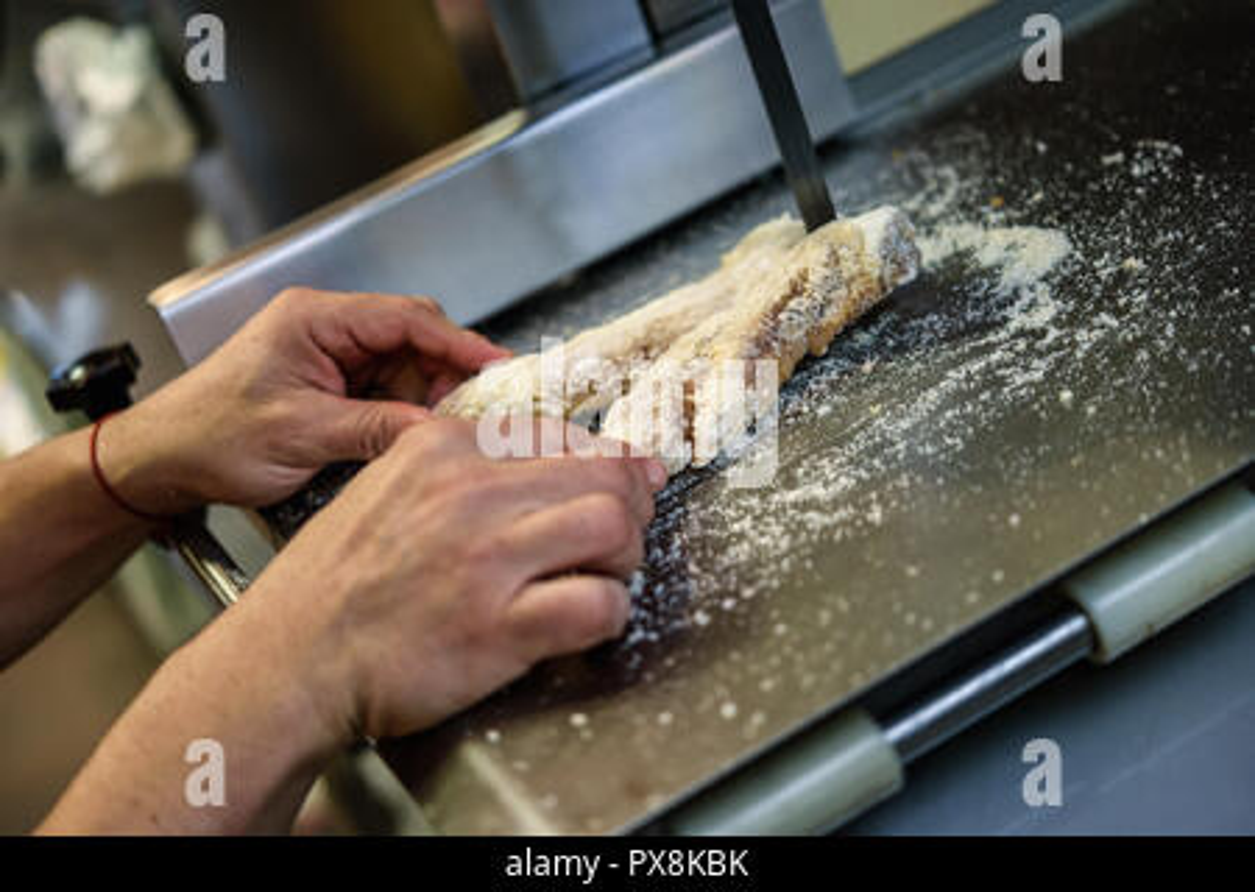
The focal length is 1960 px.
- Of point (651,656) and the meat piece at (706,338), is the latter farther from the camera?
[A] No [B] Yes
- [B]
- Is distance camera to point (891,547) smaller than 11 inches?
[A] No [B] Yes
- [A]
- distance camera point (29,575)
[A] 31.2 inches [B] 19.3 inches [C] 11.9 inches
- [A]
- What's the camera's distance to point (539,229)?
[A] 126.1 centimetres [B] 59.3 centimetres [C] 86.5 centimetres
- [C]
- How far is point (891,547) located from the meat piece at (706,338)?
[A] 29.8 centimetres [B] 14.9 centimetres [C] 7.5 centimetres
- [B]
